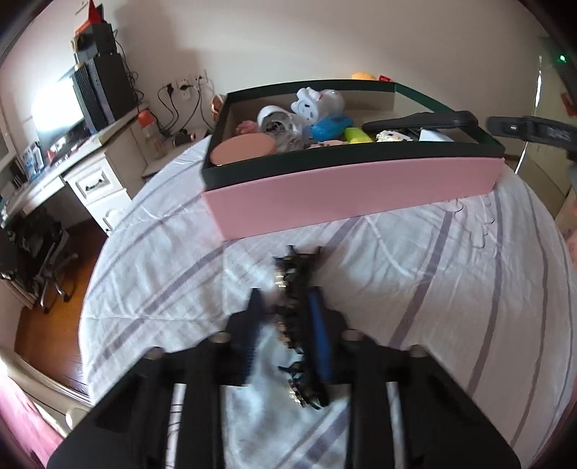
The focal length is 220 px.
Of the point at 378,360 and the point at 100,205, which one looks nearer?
the point at 378,360

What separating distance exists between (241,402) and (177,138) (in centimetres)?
121.3

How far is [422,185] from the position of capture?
14.5 cm

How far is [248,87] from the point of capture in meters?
0.997

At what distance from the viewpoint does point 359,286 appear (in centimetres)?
12.2

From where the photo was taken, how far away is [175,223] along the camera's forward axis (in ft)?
0.572

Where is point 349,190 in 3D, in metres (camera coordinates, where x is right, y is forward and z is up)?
(0.044, 0.141, 0.031)

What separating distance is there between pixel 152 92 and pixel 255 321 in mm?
1362

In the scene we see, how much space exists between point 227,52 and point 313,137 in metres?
1.111

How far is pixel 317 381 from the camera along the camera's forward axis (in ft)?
0.271

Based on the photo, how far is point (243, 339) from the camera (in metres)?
0.078

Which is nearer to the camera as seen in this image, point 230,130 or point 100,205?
point 230,130

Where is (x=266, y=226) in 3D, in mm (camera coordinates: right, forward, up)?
(-12, 155, 8)

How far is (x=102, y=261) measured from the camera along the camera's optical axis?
16.0 cm

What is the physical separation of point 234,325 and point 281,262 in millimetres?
54

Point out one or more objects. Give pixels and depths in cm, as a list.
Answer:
- round pink compact (242, 149): 13.6 cm

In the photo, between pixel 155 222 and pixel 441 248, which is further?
pixel 155 222

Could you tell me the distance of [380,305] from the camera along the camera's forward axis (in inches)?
4.44
